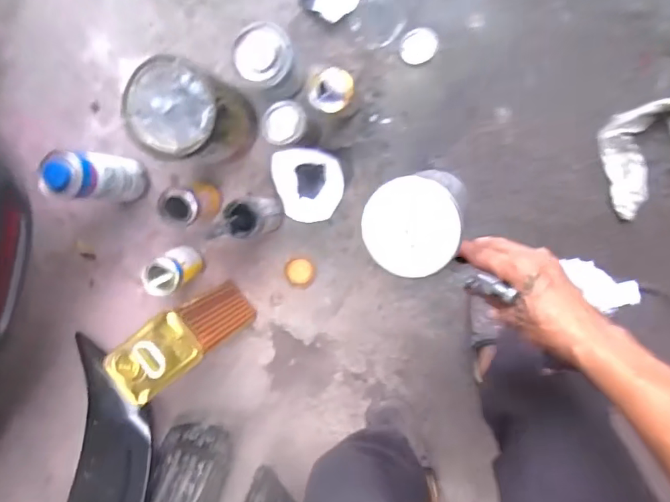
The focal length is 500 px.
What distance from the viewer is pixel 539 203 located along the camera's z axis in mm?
965

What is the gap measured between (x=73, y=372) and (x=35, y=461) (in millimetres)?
262

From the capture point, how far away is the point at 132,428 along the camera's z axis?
1038 mm

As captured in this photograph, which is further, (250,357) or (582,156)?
(250,357)

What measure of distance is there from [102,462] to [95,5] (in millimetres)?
925

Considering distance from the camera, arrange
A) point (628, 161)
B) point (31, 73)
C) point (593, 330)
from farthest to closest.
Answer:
point (31, 73) → point (628, 161) → point (593, 330)

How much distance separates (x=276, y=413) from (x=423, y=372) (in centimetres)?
32.3

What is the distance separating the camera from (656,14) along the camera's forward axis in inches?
33.19

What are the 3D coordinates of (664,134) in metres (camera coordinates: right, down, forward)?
(0.603, -0.214, 0.872)

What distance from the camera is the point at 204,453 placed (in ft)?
3.533

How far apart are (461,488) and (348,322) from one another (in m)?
0.429

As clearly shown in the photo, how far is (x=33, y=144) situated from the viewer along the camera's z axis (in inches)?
42.59

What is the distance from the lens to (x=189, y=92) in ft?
2.660

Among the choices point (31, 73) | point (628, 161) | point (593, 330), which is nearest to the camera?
point (593, 330)

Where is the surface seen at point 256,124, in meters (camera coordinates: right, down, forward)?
(-0.150, -0.247, 0.983)

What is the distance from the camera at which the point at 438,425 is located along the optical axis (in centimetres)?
104.6

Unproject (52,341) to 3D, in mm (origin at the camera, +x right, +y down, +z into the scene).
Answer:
(-626, 201, 1156)

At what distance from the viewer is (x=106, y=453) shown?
105.3 cm

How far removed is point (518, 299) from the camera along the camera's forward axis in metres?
0.456

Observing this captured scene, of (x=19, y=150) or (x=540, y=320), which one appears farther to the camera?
(x=19, y=150)

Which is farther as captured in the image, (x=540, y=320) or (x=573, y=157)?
(x=573, y=157)

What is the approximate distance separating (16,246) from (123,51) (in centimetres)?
52.8

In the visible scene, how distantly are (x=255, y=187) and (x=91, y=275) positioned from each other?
41.8cm
